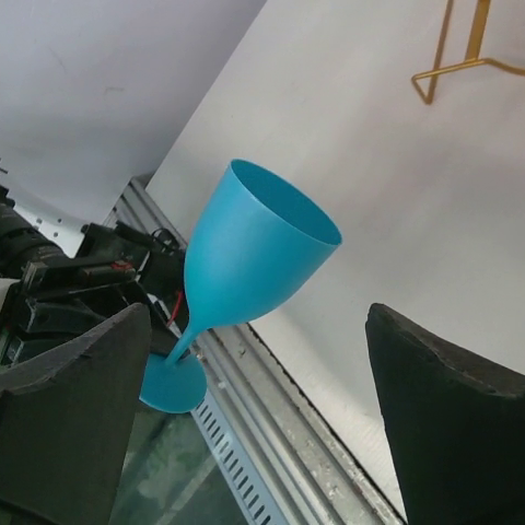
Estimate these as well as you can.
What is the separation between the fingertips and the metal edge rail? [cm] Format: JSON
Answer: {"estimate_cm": 31}
